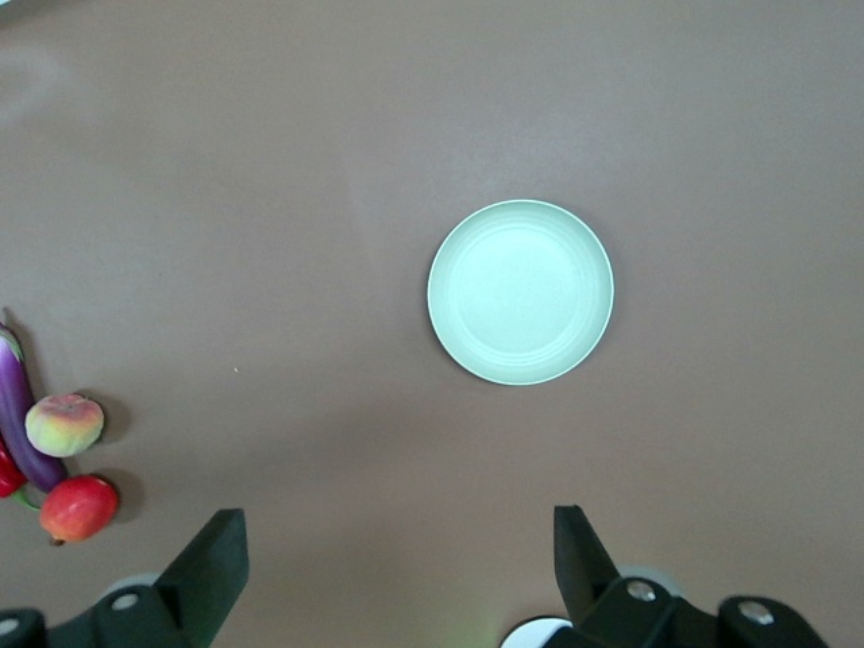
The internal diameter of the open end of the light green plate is 20.4cm.
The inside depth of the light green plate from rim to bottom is 1.7cm.
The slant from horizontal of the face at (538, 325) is 3 deg.
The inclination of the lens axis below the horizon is 81 deg.
